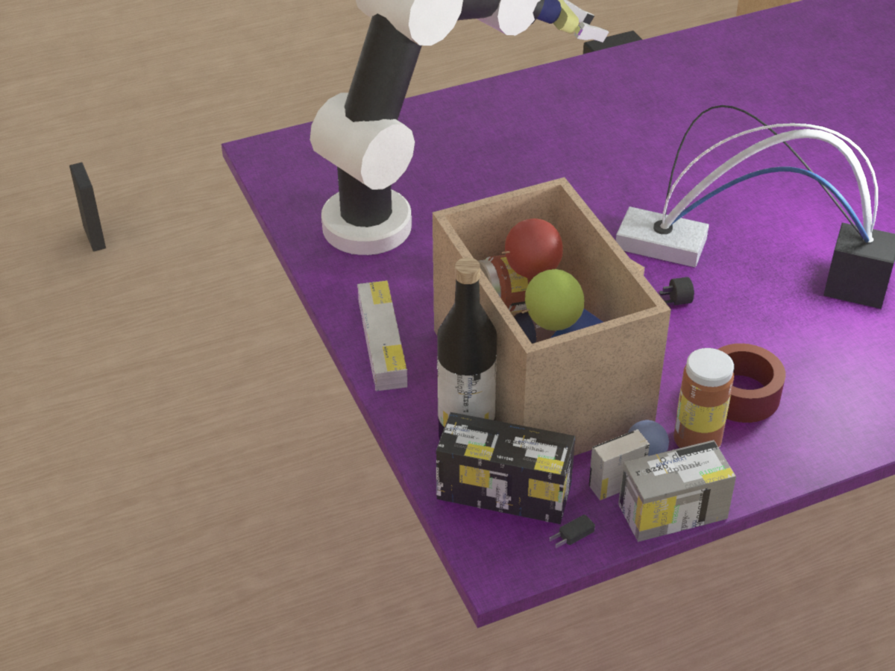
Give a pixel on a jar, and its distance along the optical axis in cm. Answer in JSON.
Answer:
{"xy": [703, 398], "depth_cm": 182.3}

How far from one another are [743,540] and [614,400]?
1.222 meters

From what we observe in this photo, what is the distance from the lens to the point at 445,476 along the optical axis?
181.4 cm

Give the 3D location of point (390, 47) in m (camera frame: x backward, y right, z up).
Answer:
(-2.043, -0.082, 0.414)

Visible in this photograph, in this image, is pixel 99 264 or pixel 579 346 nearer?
pixel 579 346

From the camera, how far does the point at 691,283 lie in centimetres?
210.1

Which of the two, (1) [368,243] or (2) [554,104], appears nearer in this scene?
(1) [368,243]

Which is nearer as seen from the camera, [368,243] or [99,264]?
[368,243]

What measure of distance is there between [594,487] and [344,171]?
635mm

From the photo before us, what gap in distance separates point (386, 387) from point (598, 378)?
0.328 meters

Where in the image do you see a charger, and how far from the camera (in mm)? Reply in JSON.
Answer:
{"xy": [574, 531], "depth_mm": 1792}

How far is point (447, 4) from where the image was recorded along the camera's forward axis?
2.033 metres

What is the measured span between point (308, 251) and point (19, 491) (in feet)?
3.951

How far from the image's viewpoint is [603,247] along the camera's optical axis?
1900 millimetres

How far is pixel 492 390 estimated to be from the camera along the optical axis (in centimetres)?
185.0

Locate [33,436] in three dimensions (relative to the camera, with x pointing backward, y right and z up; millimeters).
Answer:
(-3190, -927, -226)

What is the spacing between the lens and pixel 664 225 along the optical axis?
2.190 m

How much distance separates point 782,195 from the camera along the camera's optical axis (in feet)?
7.593

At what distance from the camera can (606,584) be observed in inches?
113.59
